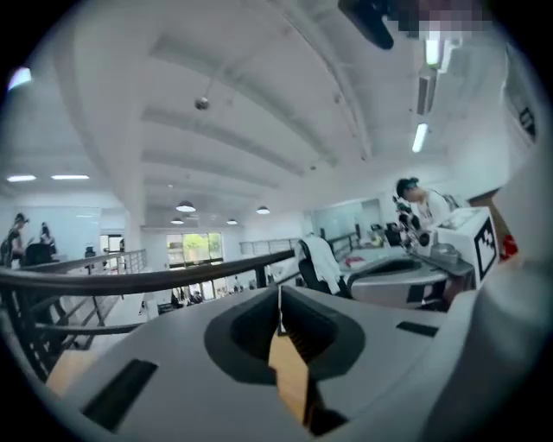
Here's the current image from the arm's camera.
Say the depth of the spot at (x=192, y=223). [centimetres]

Roughly 532.8 centimetres

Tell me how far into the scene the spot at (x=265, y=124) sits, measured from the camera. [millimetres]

Roughly 2685 millimetres

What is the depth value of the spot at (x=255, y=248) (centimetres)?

Roughly 585.6 centimetres

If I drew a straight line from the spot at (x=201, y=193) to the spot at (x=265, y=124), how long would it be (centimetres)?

Roughly 386.0 centimetres

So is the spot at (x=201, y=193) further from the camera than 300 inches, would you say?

Nope

